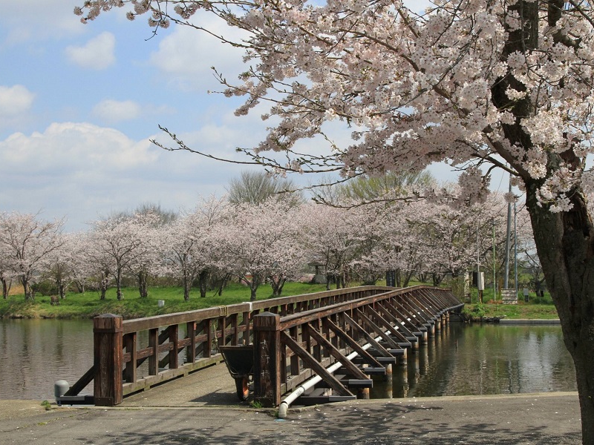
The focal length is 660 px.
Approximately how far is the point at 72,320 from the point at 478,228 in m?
26.5

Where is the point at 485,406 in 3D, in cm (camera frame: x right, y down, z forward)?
(217, 213, 758)

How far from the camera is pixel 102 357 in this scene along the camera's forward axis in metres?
7.79

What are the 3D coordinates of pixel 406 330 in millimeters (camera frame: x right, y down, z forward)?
(3057, 3015, 18318)

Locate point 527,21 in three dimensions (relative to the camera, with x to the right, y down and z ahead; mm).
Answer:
(1975, -1720, 5618)

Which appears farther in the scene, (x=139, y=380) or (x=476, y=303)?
(x=476, y=303)

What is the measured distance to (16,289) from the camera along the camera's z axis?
214ft

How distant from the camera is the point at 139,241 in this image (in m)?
49.5

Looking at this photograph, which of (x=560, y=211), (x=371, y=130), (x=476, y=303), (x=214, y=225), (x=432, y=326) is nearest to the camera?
(x=560, y=211)

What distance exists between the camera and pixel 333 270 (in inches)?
1857

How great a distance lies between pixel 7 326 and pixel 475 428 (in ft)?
106

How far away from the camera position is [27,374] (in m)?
17.6

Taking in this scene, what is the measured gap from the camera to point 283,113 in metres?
7.55

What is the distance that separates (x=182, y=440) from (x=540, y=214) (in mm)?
3852

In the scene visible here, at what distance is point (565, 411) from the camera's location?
24.1 ft

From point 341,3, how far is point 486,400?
17.1 ft

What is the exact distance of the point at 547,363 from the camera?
18.6 metres

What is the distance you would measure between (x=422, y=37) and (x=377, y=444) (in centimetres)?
360

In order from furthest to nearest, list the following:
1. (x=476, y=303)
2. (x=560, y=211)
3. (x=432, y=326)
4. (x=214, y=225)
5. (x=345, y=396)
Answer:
(x=214, y=225)
(x=476, y=303)
(x=432, y=326)
(x=345, y=396)
(x=560, y=211)

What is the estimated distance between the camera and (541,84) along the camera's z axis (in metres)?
5.55

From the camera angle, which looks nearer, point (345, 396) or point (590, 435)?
point (590, 435)

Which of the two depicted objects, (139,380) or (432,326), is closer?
(139,380)

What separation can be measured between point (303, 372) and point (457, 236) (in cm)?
3638
